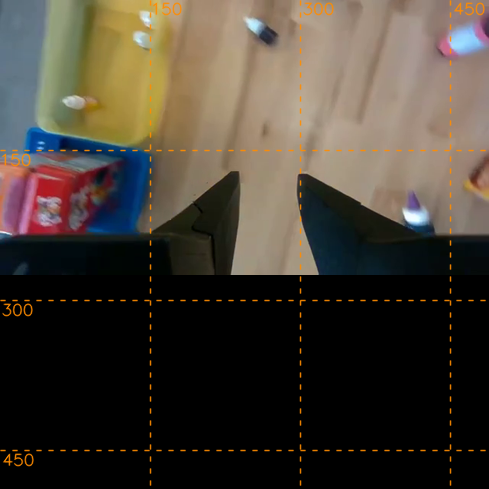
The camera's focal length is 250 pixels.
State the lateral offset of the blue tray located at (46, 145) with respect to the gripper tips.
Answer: left 273 millimeters
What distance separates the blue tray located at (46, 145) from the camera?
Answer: 320 millimeters
